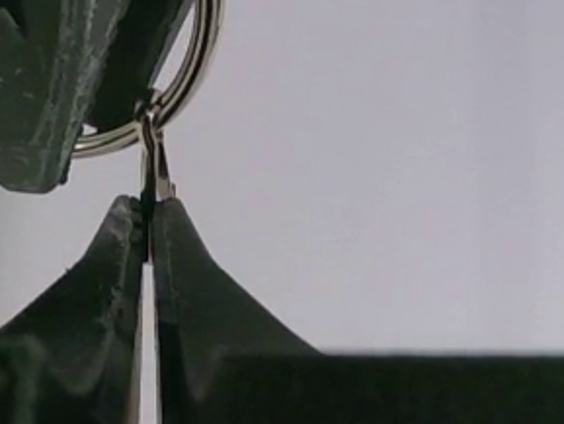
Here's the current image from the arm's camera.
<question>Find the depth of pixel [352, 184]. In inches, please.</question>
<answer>29.8 in</answer>
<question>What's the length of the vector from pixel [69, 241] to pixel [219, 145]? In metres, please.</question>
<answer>0.182 m</answer>
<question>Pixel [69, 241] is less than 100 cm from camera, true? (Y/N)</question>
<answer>Y</answer>
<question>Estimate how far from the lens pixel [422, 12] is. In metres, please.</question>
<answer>0.772 m</answer>
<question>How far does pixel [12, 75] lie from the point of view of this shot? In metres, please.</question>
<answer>0.106 m</answer>
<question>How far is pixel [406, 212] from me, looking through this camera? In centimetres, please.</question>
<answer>75.1 cm</answer>
